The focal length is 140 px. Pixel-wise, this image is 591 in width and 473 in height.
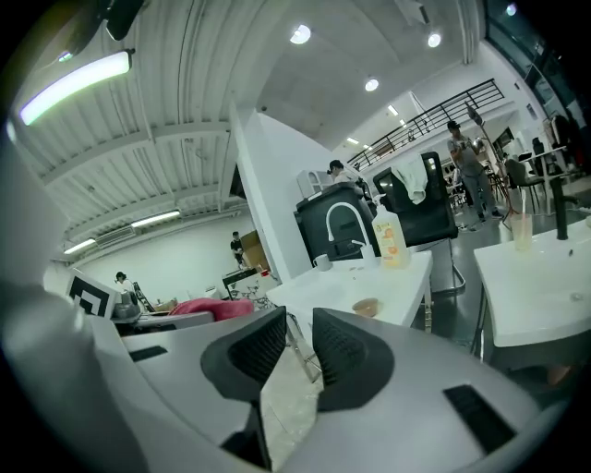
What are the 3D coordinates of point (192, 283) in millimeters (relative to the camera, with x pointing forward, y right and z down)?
(3491, -3190, 1281)

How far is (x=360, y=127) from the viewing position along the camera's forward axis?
444.9 centimetres

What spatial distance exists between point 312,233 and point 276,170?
27.33 inches

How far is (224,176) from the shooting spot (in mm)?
2535

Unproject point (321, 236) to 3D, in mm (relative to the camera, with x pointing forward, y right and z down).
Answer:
(1195, 192, -36)

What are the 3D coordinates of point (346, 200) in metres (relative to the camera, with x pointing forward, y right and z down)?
(1.036, 0.367, -0.313)

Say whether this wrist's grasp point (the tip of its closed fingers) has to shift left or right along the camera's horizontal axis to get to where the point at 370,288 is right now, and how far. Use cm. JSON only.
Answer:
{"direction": "right", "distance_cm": 27.7}

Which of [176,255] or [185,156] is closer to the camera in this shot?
[185,156]

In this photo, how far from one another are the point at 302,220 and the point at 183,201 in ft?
11.613

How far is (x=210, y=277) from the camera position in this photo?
3.770 meters

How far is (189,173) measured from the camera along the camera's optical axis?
224.5 centimetres

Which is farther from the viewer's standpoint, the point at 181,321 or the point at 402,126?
the point at 402,126

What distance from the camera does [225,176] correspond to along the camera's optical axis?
254.4 centimetres

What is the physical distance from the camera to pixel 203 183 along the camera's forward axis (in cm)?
279.1

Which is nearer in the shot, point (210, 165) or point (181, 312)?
point (181, 312)

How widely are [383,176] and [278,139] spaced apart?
2.721m

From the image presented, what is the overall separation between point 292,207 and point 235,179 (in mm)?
2570

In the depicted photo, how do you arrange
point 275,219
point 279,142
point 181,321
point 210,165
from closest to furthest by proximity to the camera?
1. point 181,321
2. point 275,219
3. point 210,165
4. point 279,142

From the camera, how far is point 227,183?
2.789 m

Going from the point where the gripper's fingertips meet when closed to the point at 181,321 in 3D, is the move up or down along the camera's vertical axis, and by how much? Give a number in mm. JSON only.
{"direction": "down", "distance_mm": 45}

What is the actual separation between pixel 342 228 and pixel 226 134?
2043 mm

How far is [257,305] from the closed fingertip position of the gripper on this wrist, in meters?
1.359

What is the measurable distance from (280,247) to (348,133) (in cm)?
598.7

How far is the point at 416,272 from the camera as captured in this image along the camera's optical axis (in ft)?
1.366

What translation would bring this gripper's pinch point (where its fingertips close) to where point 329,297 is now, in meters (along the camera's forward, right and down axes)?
(0.455, 0.132, 0.187)

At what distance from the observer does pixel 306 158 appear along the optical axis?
2967mm

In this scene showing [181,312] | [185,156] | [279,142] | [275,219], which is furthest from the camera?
[279,142]
